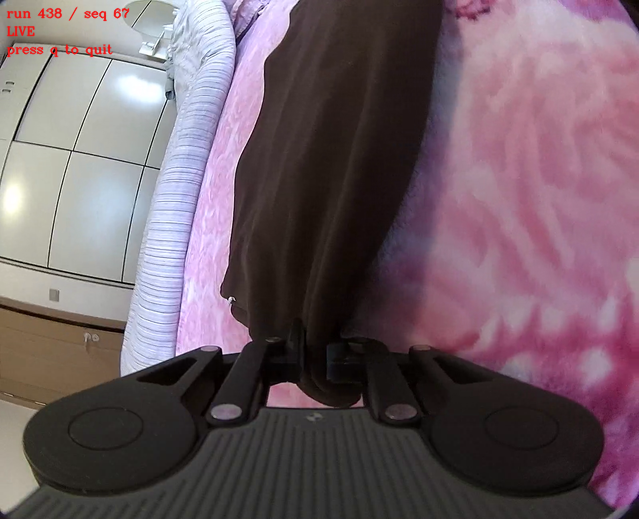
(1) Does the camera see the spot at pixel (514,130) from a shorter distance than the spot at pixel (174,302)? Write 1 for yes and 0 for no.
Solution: 1
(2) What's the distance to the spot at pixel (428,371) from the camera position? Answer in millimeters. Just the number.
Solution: 78
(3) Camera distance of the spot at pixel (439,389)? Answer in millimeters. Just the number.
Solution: 69
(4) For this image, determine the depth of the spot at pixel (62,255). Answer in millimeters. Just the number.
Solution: 1494
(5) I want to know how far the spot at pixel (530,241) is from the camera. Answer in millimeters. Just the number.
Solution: 80
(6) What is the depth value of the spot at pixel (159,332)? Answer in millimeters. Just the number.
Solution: 674
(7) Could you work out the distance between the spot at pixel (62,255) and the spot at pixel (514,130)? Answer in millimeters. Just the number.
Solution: 2289
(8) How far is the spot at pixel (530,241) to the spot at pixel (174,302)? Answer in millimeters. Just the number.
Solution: 756
